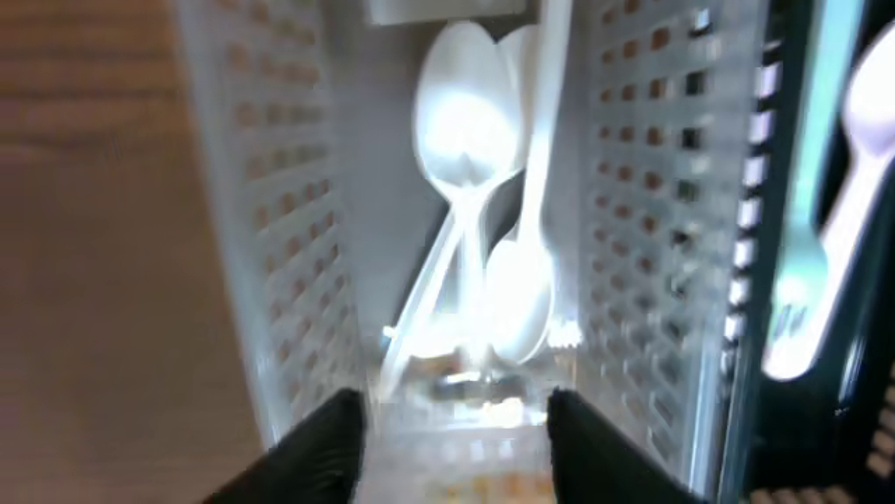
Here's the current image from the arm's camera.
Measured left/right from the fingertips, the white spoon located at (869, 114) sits 16.2 centimetres right.
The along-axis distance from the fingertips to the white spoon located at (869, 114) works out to 10.9 centimetres.
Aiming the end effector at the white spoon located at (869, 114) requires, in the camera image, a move up.
